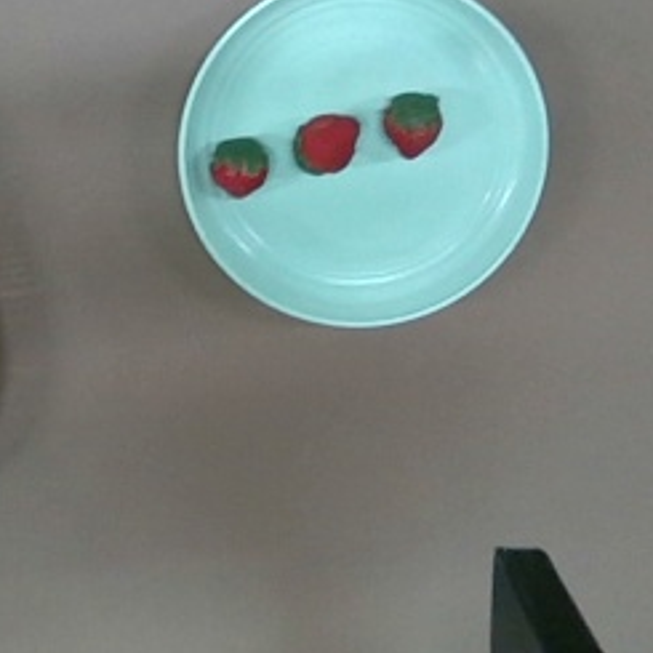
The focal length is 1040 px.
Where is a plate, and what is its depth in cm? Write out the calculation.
Pixel: (374, 246)
Edge pixels: (179, 147), (547, 147)
Size in the image = 547 - 179 = 368 px
True size ≈ 19.7 cm
Depth = focal length * true size / size in the image = 1040 * 19.7 / 368 = 55.7 cm
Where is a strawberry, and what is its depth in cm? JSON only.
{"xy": [411, 115], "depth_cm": 54.5}
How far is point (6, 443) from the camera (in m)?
0.625
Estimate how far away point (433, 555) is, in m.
0.653
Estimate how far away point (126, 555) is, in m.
0.649
